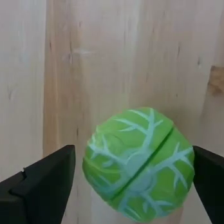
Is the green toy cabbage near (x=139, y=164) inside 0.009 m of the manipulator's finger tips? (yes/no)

No

